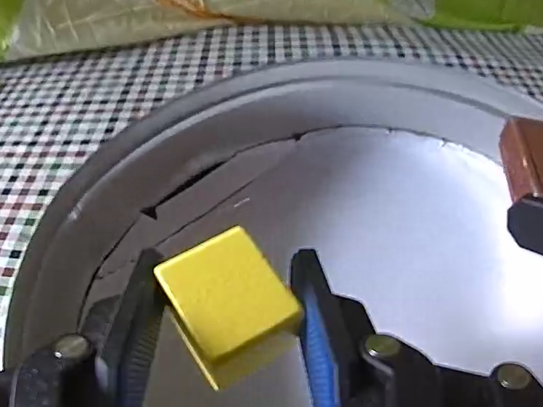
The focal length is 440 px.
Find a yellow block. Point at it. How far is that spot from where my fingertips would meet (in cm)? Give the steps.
Where the fingertips would meet: pixel (225, 266), depth ≈ 13.1 cm
Yellow block: pixel (237, 314), depth ≈ 9.4 cm
Forward = object depth - fingertip depth = 9.4 - 13.1 = -3.7 cm
Right of the fingertips ≈ 0.3 cm
Down from the fingertips ≈ 0.2 cm
Straight-line distance = sqrt(forward^2 + right^2 + down^2) = sqrt((-3.7)^2 + 0.3^2 + 0.2^2) = 3.7 cm
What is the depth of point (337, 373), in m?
0.069
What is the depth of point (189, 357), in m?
0.171
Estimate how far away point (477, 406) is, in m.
0.061
